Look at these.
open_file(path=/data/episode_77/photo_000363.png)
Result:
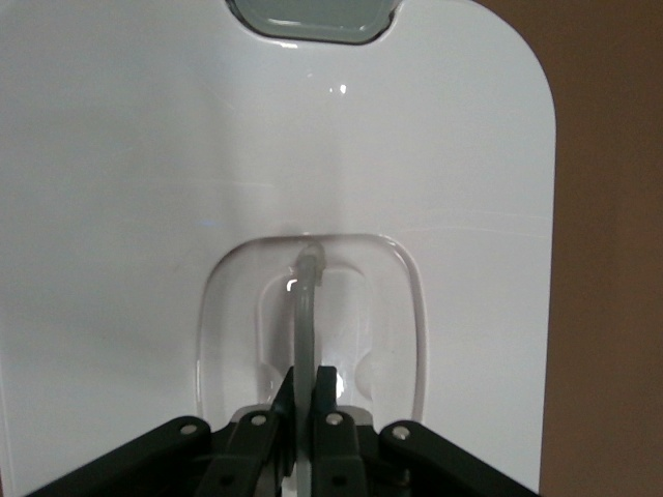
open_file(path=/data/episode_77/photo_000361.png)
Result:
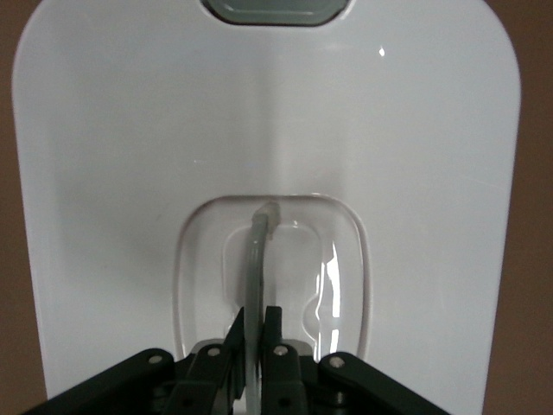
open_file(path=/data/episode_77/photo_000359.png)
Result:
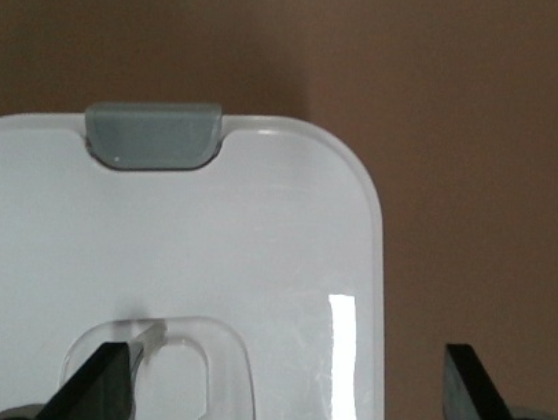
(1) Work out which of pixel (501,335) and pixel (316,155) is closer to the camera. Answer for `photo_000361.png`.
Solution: Pixel (316,155).
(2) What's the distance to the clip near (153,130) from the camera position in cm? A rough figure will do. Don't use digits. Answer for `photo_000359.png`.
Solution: Twenty-six centimetres.
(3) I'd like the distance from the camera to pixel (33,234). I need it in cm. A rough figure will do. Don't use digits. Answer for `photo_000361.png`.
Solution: Seventeen centimetres.
